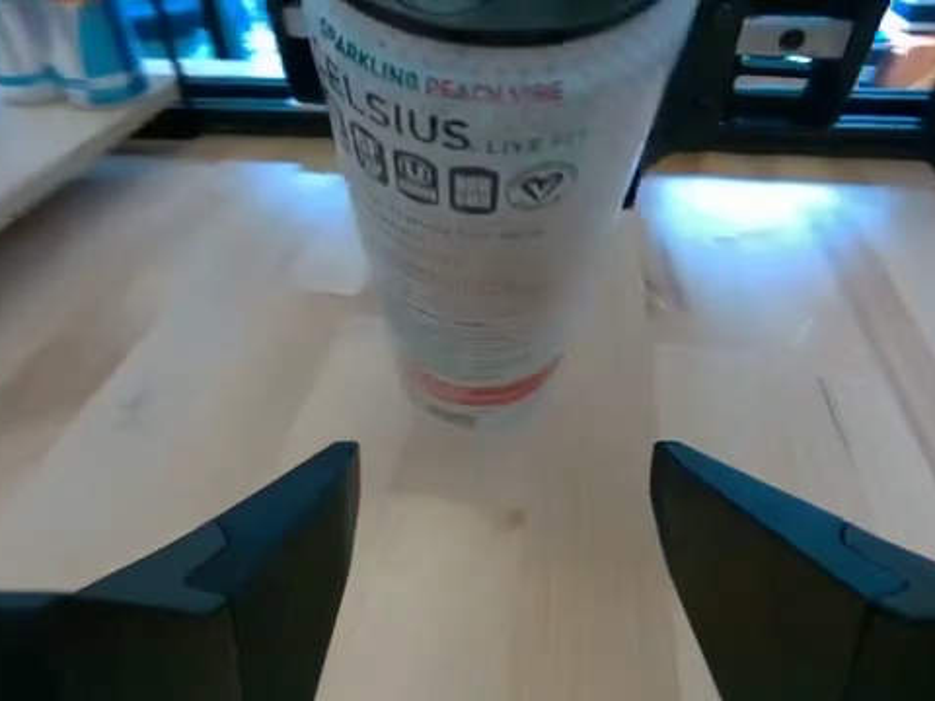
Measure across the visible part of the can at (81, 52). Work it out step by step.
Real size ~ 5.1 cm
Endpoints: (53, 62), (133, 37)
Apparent size = sqrt((133 - 53)**2 + (62 - 37)**2) = 84 px
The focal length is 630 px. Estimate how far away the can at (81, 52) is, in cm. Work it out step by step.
Distance = focal length * real size / apparent size = 630 * 5.1 / 84 = 38.2 cm
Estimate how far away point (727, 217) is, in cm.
35.9
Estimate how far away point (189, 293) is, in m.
0.322
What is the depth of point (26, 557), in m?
0.209
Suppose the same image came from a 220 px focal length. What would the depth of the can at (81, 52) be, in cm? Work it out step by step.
Distance = focal length * real size / apparent size = 220 * 5.1 / 84 = 13.4 cm
